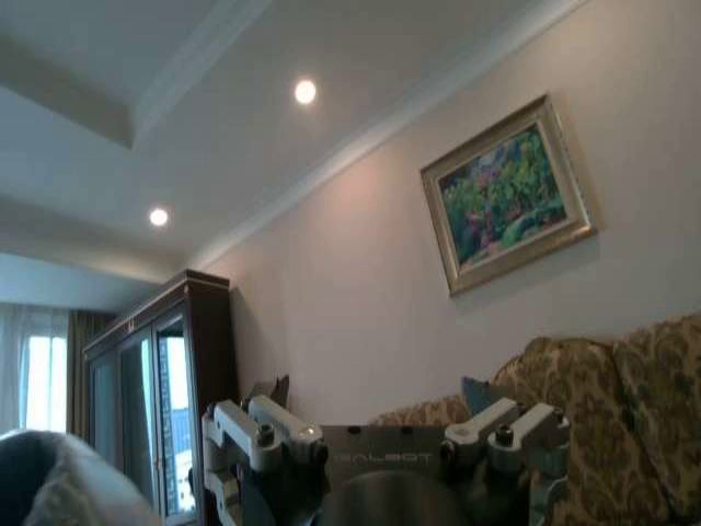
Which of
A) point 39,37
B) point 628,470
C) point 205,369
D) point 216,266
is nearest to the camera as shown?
point 628,470

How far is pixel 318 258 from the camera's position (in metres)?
2.679

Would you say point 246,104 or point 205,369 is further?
point 205,369

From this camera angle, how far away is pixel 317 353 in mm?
2556

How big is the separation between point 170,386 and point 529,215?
2760 mm

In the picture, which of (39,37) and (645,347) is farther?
(39,37)

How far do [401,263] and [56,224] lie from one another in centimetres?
264.0

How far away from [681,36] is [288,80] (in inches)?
80.69

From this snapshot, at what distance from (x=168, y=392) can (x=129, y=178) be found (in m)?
1.279

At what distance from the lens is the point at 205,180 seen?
8.962 ft

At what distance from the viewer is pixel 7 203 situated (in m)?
2.458

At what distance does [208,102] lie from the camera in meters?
2.182

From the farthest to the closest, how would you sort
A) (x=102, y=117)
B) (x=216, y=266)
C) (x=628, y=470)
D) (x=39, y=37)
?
1. (x=216, y=266)
2. (x=102, y=117)
3. (x=39, y=37)
4. (x=628, y=470)

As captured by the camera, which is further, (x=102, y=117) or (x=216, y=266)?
(x=216, y=266)

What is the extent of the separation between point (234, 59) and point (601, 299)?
2.166 meters

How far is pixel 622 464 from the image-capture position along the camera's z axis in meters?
1.365

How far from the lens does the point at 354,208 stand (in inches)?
101.45

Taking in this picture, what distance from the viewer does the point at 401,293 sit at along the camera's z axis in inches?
90.39

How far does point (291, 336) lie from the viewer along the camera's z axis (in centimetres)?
269.7

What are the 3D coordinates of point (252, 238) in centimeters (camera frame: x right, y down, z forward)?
(-88.5, -19.7, 309.4)

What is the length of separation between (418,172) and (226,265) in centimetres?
187.0

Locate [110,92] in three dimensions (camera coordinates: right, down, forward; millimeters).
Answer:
(-1495, -807, 2162)

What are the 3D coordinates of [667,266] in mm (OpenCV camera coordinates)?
(1460, -6, 1650)
